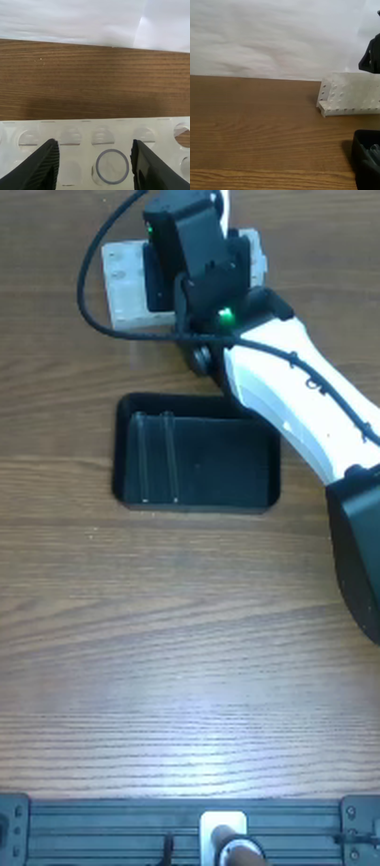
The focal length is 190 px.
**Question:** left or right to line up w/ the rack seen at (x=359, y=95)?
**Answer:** Right.

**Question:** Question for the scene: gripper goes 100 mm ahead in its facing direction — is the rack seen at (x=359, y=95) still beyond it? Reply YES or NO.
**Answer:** YES.

